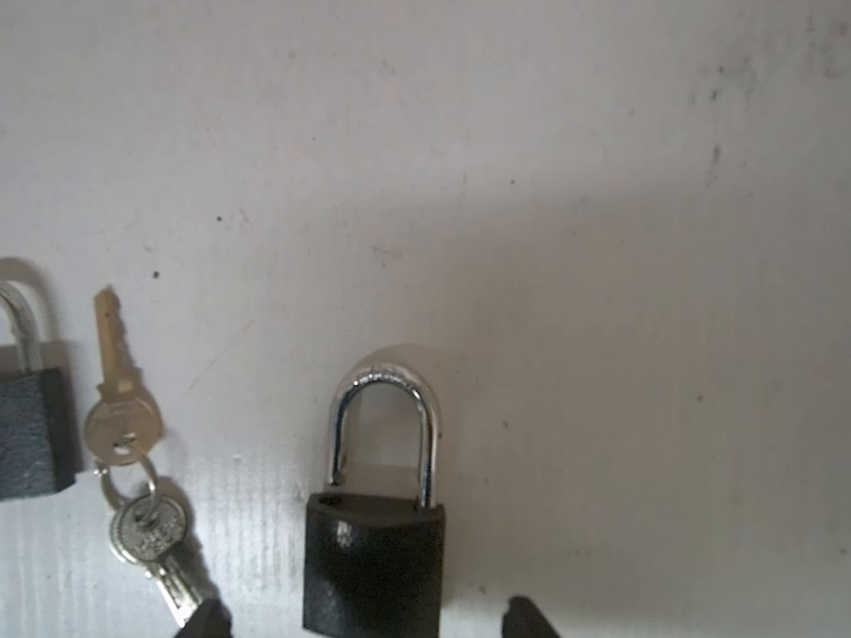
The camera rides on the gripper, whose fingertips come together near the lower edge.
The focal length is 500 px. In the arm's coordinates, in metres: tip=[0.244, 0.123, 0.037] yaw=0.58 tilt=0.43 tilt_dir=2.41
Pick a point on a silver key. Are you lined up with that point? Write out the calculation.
Silver key: pixel (148, 525)
Going straight down, the gripper lands at: (371, 580)
Offset right in the picture ≈ -0.057 m
Offset up in the picture ≈ 0.005 m
Picture right, in the arm's axes = (cos(yaw), sin(yaw)) = (cos(0.58), sin(0.58)) = (0.836, 0.548)
Picture up, in the arm's axes = (-sin(yaw), cos(yaw)) = (-0.548, 0.836)
Move = offset right · picture right + offset up · picture up = -0.057 · (0.836, 0.548) + 0.005 · (-0.548, 0.836) = (-0.050, -0.027) m
Target = tip + move = (0.244, 0.123) + (-0.050, -0.027) = (0.194, 0.096) m
Length of the move = √((-0.050)² + (-0.027)²) = 0.057 m
Lined up (within 0.02 m)? 0.057 ≥ 0.02, so no
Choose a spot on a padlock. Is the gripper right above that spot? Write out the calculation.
Padlock: pixel (371, 537)
Going straight down, the gripper lands at: (371, 580)
Offset right in the picture ≈ 0.000 m
Offset up in the picture ≈ 0.009 m
Picture right, in the arm's axes = (cos(yaw), sin(yaw)) = (cos(0.58), sin(0.58)) = (0.836, 0.548)
Picture up, in the arm's axes = (-sin(yaw), cos(yaw)) = (-0.548, 0.836)
Move = offset right · picture right + offset up · picture up = 0.000 · (0.836, 0.548) + 0.009 · (-0.548, 0.836) = (-0.005, 0.008) m
Target = tip + move = (0.244, 0.123) + (-0.005, 0.008) = (0.239, 0.131) m
Length of the move = √((-0.005)² + 0.008²) = 0.009 m
Lined up (within 0.02 m)? 0.009 < 0.02, so yes
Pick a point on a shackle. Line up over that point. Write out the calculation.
Shackle: pixel (386, 373)
Going straight down, the gripper lands at: (371, 580)
Offset right in the picture ≈ 0.003 m
Offset up in the picture ≈ 0.042 m
Picture right, in the arm's axes = (cos(yaw), sin(yaw)) = (cos(0.58), sin(0.58)) = (0.836, 0.548)
Picture up, in the arm's axes = (-sin(yaw), cos(yaw)) = (-0.548, 0.836)
Move = offset right · picture right + offset up · picture up = 0.003 · (0.836, 0.548) + 0.042 · (-0.548, 0.836) = (-0.021, 0.037) m
Target = tip + move = (0.244, 0.123) + (-0.021, 0.037) = (0.223, 0.160) m
Length of the move = √((-0.021)² + 0.037²) = 0.043 m
Lined up before moving (within 0.02 m)? 0.043 ≥ 0.02, so no
